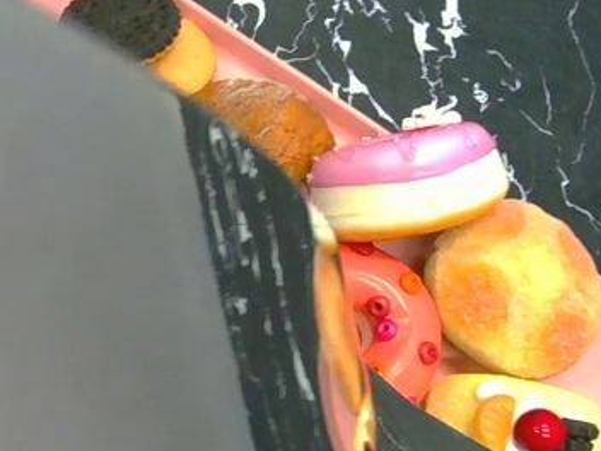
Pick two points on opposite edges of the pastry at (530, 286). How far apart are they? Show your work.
True size ≈ 6.1 cm
Edge pixels: (445, 334), (588, 254)
Size in pixels = √((588 - 445)² + (334 - 254)²) = 164 px
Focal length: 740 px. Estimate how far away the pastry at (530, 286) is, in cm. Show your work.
Depth = focal length × true size / size in pixels = 740 × 6.1 / 164 = 27.5 cm
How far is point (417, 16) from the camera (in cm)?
33.6
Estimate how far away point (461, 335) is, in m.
0.258
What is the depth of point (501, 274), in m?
0.256
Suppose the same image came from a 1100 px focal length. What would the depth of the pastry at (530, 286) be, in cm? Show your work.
Depth = focal length × true size / size in pixels = 1100 × 6.1 / 164 = 40.9 cm
